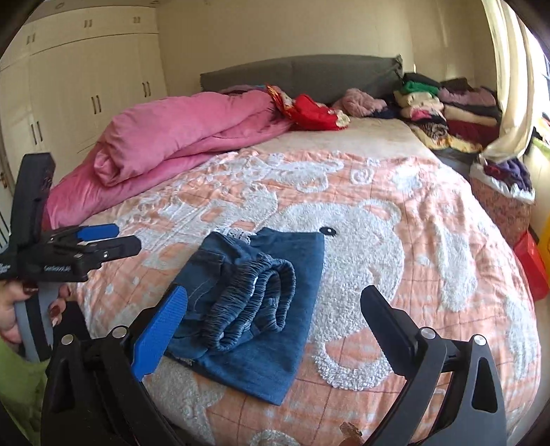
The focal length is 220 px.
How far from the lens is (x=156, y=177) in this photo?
0.68 metres

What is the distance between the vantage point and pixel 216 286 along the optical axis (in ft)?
0.80

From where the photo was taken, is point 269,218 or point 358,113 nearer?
point 269,218

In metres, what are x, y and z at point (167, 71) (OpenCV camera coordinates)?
(-1.471, -2.104, 2.167)

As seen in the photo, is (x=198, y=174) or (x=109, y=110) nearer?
(x=198, y=174)

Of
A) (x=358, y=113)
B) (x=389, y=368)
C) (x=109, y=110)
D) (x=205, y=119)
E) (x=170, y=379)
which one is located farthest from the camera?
(x=109, y=110)

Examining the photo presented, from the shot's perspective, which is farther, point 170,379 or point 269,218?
point 269,218

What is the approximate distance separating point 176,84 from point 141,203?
266.8 cm

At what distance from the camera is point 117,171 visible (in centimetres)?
53.8

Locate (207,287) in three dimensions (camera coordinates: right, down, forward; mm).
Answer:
(-80, 76, 241)

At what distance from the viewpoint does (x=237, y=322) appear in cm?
19.7

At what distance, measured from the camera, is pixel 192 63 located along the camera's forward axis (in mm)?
2042

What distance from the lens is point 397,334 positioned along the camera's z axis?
6.5 cm

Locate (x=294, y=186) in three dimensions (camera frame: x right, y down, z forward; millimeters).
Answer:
(48, -88, 511)

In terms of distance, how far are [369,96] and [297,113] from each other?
911 millimetres

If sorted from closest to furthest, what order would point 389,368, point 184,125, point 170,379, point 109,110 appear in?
point 389,368, point 170,379, point 184,125, point 109,110

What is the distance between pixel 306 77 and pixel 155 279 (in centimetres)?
212.3

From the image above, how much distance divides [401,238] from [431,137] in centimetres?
137.3

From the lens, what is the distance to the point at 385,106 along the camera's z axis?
1400mm

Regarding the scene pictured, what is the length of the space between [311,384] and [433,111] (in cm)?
176.4

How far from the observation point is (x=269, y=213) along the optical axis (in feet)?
1.40

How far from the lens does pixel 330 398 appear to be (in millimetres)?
158

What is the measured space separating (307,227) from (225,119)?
64.8cm
